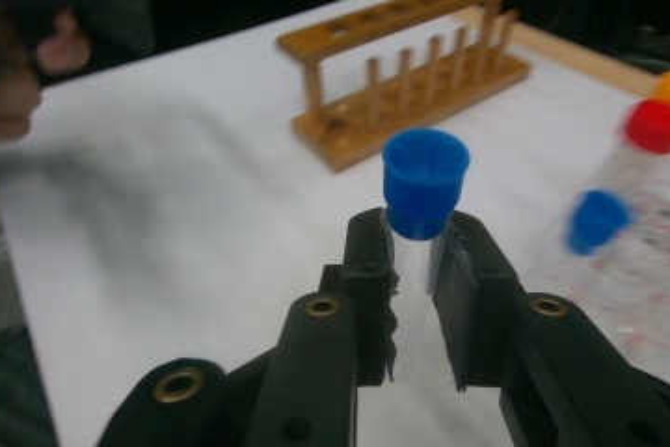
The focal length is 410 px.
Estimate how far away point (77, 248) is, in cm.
26.8
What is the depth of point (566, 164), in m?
0.32
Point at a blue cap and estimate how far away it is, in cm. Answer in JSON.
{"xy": [427, 183], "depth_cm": 6.0}
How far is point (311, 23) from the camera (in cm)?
50.3
